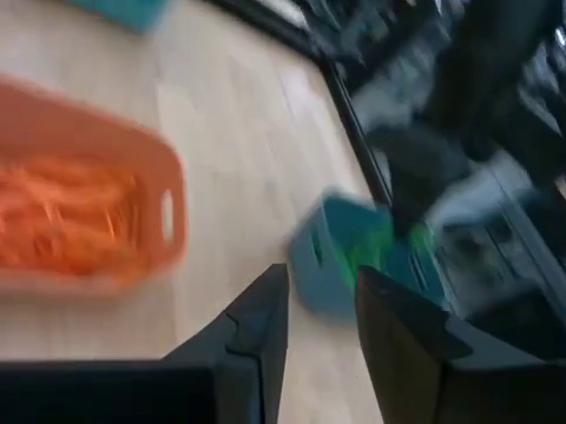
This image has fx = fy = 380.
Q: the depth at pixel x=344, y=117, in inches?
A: 23.3 in
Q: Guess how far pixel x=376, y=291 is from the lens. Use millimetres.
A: 86 mm
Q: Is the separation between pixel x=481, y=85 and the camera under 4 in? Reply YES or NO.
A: NO
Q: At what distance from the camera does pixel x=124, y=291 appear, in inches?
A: 9.4 in
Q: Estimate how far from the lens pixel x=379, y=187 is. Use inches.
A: 20.3 in
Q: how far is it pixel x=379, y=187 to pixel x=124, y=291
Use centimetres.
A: 36.8 cm
